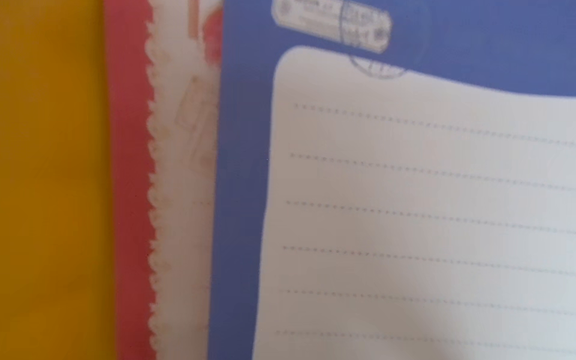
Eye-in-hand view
Tell me the distance from the viewpoint to the spot at pixel (533, 102).
=> ~0.08 m.
Measure the spot at pixel (126, 28) to the spot at pixel (528, 348), straight line.
=> ~0.11 m.
What's the camera's distance to the spot at pixel (130, 203)?
=> ~0.10 m.
How far back from the lens is the spot at pixel (93, 148)?
=> ~0.09 m.
what depth is the spot at pixel (465, 143) at
=> ~0.08 m.
